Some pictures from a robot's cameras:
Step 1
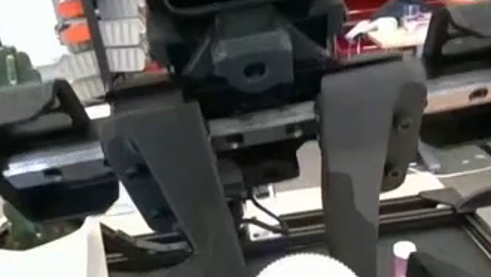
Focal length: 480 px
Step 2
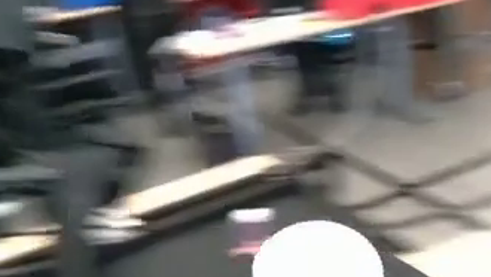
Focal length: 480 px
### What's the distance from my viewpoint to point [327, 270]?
9.3 cm

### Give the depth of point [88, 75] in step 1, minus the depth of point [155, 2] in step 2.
-137.8 cm

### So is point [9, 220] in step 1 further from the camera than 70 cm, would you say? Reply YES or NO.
NO

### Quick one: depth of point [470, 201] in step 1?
71.8 cm

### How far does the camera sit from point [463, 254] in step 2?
36.7 cm

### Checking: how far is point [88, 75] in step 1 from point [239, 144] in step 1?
266.2 cm

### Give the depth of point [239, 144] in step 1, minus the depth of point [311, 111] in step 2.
-365.6 cm

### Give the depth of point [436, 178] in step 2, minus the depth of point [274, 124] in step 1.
234.2 cm

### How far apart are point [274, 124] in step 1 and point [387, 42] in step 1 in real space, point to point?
254.9 cm

